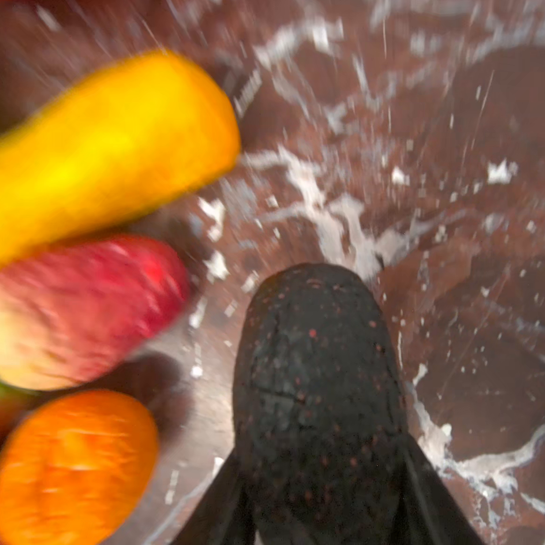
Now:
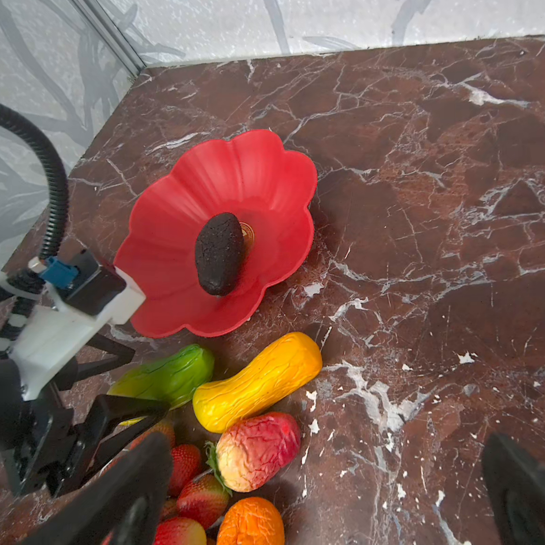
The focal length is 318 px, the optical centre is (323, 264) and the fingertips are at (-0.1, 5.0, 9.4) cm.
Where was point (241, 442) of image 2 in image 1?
[31, 302]
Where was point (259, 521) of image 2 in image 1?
[97, 442]
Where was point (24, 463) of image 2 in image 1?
out of view
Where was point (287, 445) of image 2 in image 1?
[159, 302]
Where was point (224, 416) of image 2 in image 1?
out of view
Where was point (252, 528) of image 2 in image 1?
[81, 457]
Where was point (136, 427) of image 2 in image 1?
out of view
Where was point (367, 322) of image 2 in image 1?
[337, 79]
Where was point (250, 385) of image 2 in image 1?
[45, 166]
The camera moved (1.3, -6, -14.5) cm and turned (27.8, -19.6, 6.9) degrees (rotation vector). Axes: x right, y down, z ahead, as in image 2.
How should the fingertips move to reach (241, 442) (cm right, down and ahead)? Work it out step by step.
Same point in image 1: (31, 302)
Lens distortion: small
Corrected for the turn = (31, 302) rotated by (-27.8, 19.6, -6.9) degrees = (169, 484)
Parallax in x = 169 - 241 = -72 px
Pixels from centre = 169 - 323 = -154 px
Depth = (focal length * move right - pixels from centre * move ahead) / parallax = (318 * 1.3 - (-154) * (-14.5)) / (-72) = (413.4 - 2233) / (-72) = -1819.6 / (-72) = 25.3 cm
Right of the camera ≈ -6.5 cm
Down from the camera ≈ 13.2 cm
From the fingertips = (right, down, depth) - fingertips = (-6.5, 13.2, 25.3) - (-0.1, 5.0, 9.4) = (-6.4, 8.2, 15.9) cm
Between the fingers? no
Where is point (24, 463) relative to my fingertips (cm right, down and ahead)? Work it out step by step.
Same point in image 1: out of view, so can't triangulate
Depth ≈ 21.4 cm
Right of the camera ≈ -20.1 cm
Down from the camera ≈ 12.5 cm
From the fingertips = (right, down, depth) - fingertips = (-20.1, 12.5, 21.4) - (-0.1, 5.0, 9.4) = (-20.0, 7.5, 12.0) cm
Between the fingers? no
